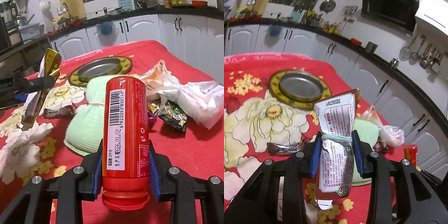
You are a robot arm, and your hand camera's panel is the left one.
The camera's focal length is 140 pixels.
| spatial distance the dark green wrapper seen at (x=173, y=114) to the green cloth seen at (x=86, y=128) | 0.125m |
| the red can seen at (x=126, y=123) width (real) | 0.032m |
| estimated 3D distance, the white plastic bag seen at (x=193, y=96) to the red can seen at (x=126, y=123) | 0.138m |
